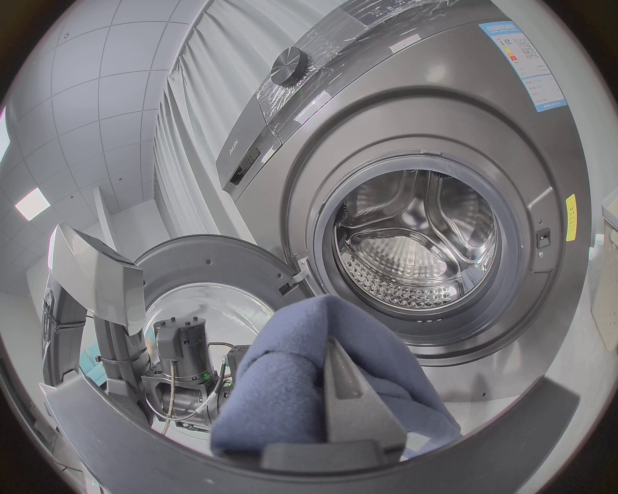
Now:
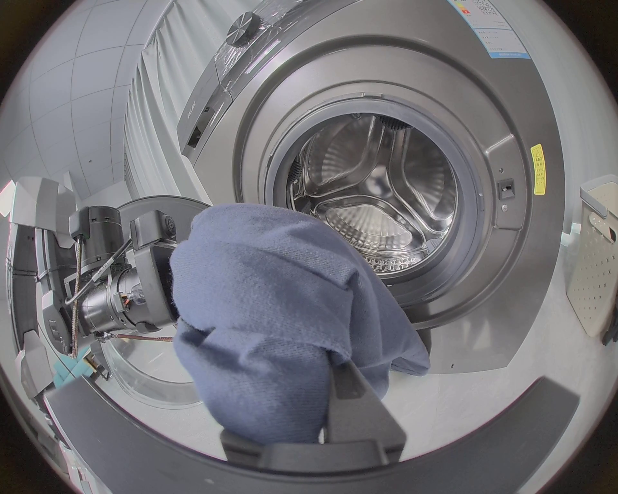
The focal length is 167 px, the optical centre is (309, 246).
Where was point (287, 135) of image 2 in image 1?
[341, 187]
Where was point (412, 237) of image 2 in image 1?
[446, 266]
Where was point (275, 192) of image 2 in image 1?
[324, 241]
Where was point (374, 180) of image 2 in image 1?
[409, 212]
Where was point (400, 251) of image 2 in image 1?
[434, 280]
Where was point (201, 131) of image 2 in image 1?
[244, 168]
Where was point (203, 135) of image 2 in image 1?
[247, 174]
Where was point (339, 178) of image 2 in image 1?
[375, 210]
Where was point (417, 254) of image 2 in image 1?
[452, 283]
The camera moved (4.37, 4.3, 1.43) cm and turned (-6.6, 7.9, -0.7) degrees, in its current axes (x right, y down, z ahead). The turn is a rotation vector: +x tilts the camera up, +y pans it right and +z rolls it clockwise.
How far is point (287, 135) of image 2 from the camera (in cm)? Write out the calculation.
In image 1: (341, 187)
Lens distortion: too large to triangulate
Depth by eye ≈ 19.6 cm
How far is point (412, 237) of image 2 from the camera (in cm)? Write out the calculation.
In image 1: (446, 266)
Lens distortion: too large to triangulate
Depth by eye ≈ 46.8 cm
